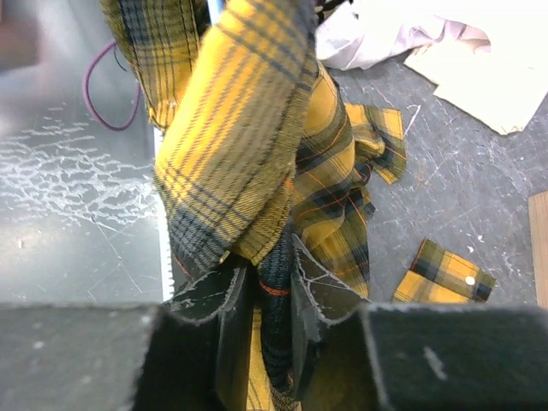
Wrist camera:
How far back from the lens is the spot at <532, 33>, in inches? 20.4
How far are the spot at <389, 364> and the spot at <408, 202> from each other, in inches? 21.4
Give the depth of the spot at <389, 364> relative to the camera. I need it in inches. 1.2
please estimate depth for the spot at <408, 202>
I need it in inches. 21.1
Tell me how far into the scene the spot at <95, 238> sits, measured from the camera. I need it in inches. 20.7
